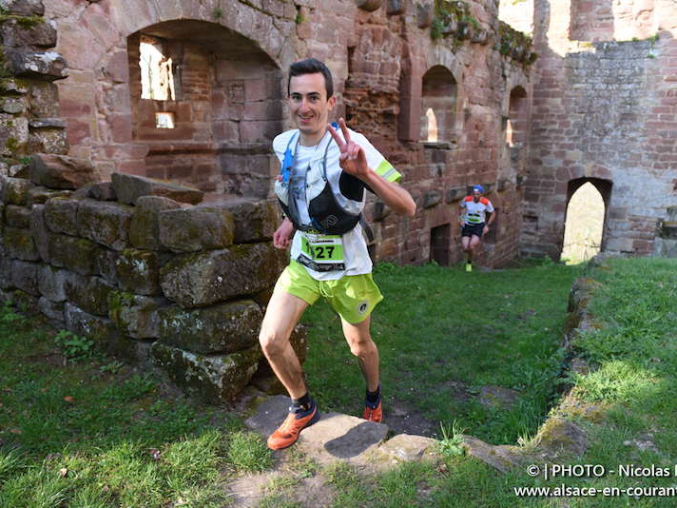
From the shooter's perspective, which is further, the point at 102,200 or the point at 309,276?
the point at 102,200

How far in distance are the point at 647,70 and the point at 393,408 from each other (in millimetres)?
12418

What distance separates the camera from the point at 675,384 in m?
3.00

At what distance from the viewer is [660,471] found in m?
2.30

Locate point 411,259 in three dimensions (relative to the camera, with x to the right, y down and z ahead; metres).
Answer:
(1.27, 0.09, 9.51)

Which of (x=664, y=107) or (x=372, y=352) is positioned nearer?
(x=372, y=352)

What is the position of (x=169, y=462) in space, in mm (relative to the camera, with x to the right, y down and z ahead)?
(-785, 971, 2542)

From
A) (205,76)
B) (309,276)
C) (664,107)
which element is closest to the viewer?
(309,276)

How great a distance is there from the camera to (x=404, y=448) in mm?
2661

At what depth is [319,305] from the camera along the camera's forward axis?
6.03 m

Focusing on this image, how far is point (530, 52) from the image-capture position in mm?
12976

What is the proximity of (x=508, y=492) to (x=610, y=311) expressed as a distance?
249 centimetres

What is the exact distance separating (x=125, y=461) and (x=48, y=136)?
9.99ft

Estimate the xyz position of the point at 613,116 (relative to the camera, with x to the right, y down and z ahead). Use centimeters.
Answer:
(679, -339, 1337)

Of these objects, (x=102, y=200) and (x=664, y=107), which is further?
(x=664, y=107)

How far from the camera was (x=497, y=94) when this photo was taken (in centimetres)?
1195

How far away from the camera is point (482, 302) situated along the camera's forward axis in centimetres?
747

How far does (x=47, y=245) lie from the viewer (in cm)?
387

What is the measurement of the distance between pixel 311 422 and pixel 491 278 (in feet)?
23.4

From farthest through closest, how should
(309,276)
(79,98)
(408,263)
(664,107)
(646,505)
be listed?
(664,107) > (408,263) > (79,98) > (309,276) > (646,505)

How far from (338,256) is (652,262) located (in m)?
5.11

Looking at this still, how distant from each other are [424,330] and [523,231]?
10050mm

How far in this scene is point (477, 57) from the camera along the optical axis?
10.7 m
